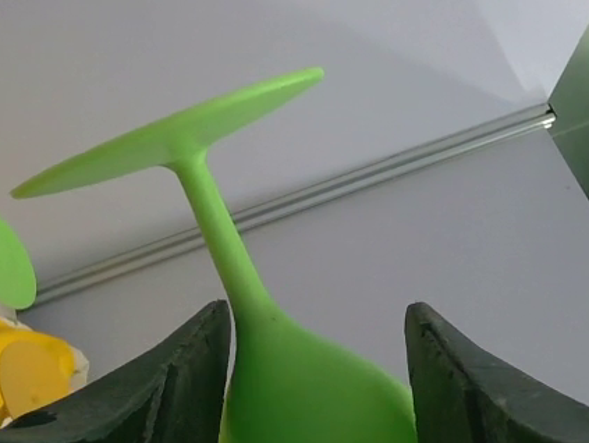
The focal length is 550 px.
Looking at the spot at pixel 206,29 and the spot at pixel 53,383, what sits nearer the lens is the spot at pixel 53,383.
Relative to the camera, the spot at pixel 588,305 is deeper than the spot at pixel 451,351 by 70.8 cm.
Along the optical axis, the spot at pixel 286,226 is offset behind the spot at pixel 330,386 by 79.6 cm.
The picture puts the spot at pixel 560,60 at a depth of 81.9 cm.
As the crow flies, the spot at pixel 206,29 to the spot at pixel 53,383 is 34.9 cm.
